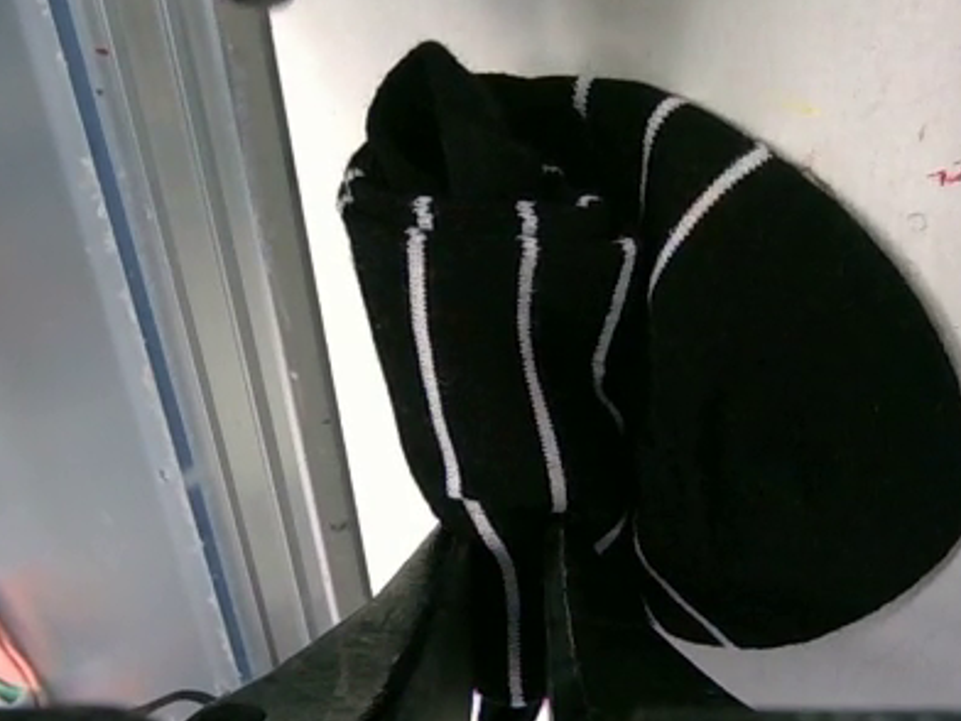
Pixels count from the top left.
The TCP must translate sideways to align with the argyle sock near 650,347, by 18 millimetres right.
